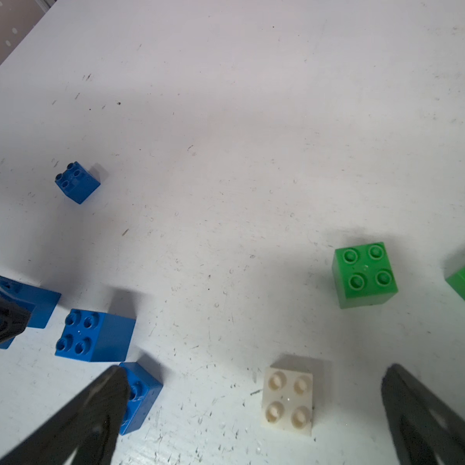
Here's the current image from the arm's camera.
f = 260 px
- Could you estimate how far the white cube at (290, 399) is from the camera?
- approximately 16.4 cm
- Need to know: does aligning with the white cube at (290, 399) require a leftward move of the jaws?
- no
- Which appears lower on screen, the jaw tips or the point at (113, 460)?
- the point at (113, 460)
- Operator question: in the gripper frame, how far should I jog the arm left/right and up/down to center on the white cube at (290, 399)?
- 2.1 cm right, 7.4 cm down
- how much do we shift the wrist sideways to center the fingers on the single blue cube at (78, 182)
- 19.5 cm left
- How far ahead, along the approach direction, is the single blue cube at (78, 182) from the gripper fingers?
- approximately 21.2 cm
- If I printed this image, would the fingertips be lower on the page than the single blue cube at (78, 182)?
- yes
